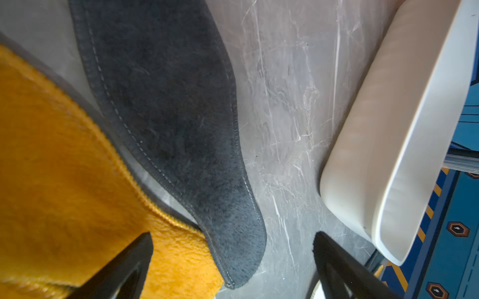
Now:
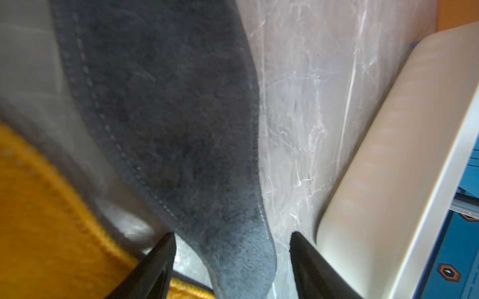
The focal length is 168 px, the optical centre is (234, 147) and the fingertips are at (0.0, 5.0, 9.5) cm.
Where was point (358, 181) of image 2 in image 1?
[351, 132]
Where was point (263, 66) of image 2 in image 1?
[258, 37]
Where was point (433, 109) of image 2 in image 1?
[411, 61]
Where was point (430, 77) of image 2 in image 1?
[408, 35]
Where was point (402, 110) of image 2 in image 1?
[386, 67]
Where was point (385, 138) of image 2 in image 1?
[372, 93]
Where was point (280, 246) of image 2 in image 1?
[287, 194]
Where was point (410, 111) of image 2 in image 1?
[392, 67]
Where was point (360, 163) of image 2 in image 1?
[352, 118]
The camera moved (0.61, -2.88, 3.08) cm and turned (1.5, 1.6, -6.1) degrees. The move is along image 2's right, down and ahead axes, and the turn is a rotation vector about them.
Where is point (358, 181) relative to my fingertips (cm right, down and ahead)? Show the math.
In image 1: (351, 132)
Lens distortion: small, but non-square pixels can throw off triangulation
Estimated depth ≈ 17.9 cm
Right of the camera ≈ 13.3 cm
Down from the camera ≈ 3.4 cm
Offset = (right, down, depth) - fingertips = (13.3, 3.4, 17.9) - (0.0, 5.0, 9.5) = (13.3, -1.6, 8.4) cm
Would closing now pinch that exact spot? no
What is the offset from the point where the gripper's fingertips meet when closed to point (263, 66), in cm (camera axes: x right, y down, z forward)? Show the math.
In image 1: (258, 37)
Lens distortion: small, but non-square pixels can throw off triangulation
Estimated depth ≈ 10.9 cm
Right of the camera ≈ 1.9 cm
Down from the camera ≈ -4.9 cm
Offset = (right, down, depth) - fingertips = (1.9, -4.9, 10.9) - (0.0, 5.0, 9.5) = (1.9, -9.9, 1.4) cm
Would closing now pinch that exact spot? no
